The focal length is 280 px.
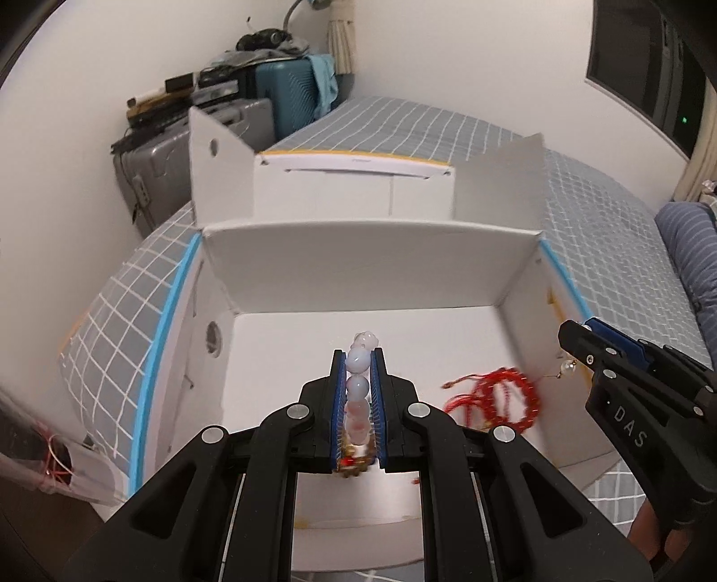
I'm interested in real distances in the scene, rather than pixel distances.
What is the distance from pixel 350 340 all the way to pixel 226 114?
0.666 m

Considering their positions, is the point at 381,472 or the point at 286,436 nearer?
the point at 286,436

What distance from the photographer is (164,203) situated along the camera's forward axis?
489 mm

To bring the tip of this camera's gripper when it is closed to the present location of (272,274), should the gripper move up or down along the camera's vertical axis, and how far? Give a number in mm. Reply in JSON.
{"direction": "up", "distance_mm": 53}

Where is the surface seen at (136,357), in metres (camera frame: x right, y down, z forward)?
(-0.251, 0.073, 0.233)

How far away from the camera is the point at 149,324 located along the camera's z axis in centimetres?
26.1

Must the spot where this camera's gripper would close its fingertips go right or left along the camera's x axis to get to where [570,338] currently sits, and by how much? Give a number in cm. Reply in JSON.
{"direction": "right", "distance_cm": 12.5}

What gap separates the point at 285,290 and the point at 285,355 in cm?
6.6

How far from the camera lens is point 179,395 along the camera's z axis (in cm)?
14.9

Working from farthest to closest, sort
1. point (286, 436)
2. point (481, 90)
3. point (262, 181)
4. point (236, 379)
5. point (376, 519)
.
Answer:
1. point (481, 90)
2. point (262, 181)
3. point (236, 379)
4. point (376, 519)
5. point (286, 436)

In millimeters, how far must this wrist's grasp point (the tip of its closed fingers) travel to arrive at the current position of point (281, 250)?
137

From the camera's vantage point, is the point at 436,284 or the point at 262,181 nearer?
the point at 436,284

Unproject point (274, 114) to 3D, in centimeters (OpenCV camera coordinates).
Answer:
(-25.9, -56.3, 70.5)

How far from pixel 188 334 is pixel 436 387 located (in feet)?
0.739

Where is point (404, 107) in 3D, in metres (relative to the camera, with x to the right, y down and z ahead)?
(0.188, -0.727, 0.883)

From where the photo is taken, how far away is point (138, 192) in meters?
0.463

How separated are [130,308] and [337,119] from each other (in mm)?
845

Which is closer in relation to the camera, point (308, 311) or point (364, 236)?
point (364, 236)

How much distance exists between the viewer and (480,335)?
29.4 cm

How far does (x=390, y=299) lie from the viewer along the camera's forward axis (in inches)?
11.60

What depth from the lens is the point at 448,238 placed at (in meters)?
0.236

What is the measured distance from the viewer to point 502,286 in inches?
11.64

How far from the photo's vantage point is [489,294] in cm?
30.5

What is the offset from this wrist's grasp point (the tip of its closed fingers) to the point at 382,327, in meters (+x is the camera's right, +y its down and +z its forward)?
(0.028, 0.002, 0.163)

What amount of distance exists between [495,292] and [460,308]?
0.048 m

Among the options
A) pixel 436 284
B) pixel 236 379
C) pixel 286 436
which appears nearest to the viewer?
pixel 286 436

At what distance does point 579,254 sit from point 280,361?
23.74 inches
